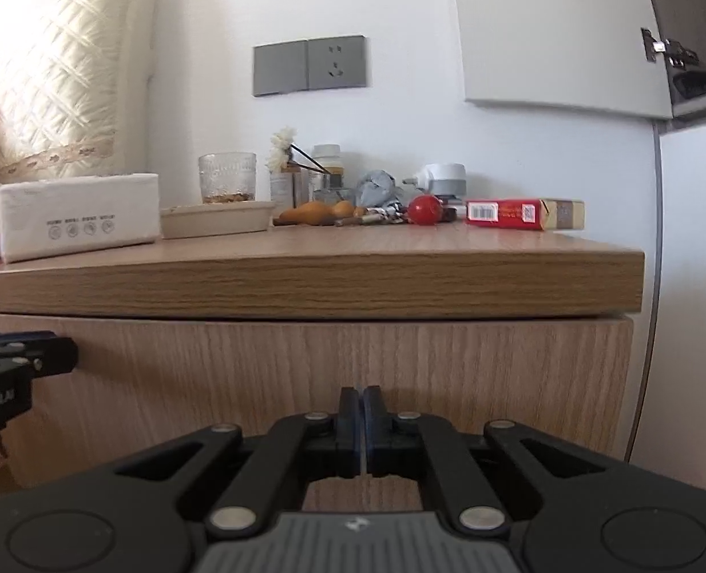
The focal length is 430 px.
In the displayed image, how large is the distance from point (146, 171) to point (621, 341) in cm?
69.4

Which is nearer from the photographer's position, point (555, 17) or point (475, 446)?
point (475, 446)

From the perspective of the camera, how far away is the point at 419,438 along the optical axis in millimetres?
92

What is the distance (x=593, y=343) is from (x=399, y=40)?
22.48 inches

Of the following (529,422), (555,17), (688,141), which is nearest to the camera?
(529,422)

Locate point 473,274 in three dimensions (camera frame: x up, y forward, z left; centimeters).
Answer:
(0.4, 15.2, -4.4)

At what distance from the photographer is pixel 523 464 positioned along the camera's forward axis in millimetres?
69

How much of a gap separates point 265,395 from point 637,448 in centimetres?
73.5

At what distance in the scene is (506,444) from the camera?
7.8 cm

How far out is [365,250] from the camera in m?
0.159

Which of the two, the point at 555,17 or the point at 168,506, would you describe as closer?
the point at 168,506

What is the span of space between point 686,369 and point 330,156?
2.006 feet

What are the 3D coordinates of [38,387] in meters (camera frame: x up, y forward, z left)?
(-0.063, 0.209, 0.199)

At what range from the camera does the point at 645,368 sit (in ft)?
1.964

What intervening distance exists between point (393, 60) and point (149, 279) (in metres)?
0.543

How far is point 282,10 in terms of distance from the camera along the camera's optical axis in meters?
0.572

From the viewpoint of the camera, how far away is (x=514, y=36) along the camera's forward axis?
0.521 meters

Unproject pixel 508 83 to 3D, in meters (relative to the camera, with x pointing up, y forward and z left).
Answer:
(0.296, 0.539, -0.225)

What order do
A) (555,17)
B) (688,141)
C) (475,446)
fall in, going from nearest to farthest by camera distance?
(475,446)
(688,141)
(555,17)

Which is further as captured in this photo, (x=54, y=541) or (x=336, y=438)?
(x=336, y=438)

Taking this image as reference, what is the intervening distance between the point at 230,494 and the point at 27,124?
2.403 feet

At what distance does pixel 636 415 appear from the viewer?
0.615 meters

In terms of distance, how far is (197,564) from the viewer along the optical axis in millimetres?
45
